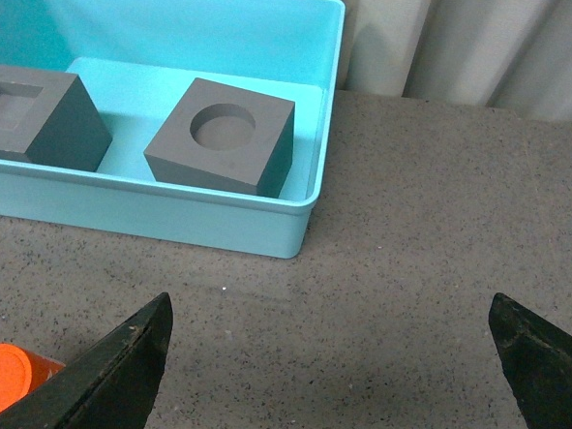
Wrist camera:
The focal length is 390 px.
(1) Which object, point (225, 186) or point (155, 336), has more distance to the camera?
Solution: Point (225, 186).
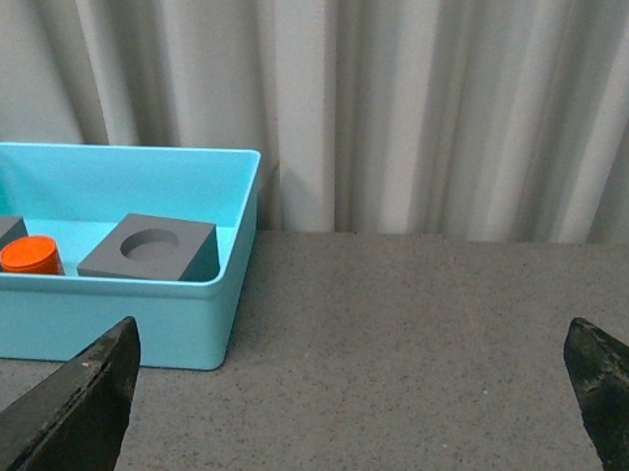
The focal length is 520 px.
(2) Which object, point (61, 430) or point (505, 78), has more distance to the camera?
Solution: Point (505, 78).
